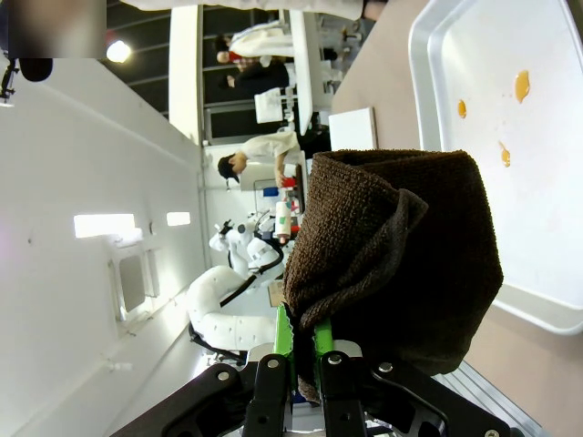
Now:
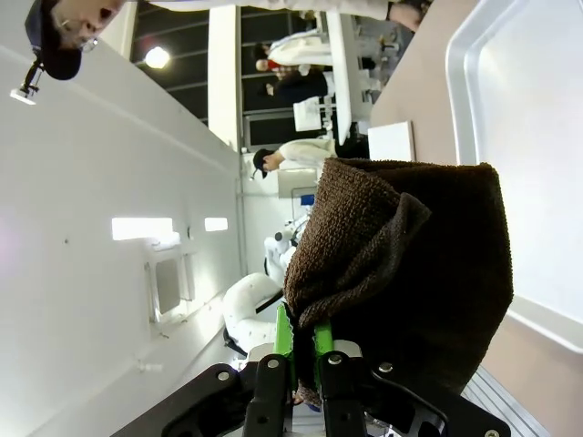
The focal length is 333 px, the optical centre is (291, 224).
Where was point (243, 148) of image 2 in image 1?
[204, 141]
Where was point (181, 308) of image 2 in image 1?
[147, 305]
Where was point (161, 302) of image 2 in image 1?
[126, 300]
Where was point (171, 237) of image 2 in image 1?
[134, 233]
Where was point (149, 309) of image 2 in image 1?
[115, 308]
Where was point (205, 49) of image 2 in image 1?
[166, 43]
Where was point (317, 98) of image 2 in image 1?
[278, 90]
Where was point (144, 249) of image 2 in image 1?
[107, 247]
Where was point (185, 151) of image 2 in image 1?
[146, 145]
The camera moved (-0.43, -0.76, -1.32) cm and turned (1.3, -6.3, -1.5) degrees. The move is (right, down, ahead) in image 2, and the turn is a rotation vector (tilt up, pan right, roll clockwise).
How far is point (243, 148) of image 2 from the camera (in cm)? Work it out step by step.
In image 1: (204, 141)
Lens distortion: small
Without the rotation = (204, 141) rotated by (-1.3, 6.3, 1.5) degrees = (245, 149)
Shift in x = 245 − 243 = 2 px, too small to triangulate
Depth by eye ≈ 622.9 cm
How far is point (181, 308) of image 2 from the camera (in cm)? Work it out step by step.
In image 1: (147, 305)
Lens distortion: too large to triangulate
Depth by eye ≈ 343.0 cm
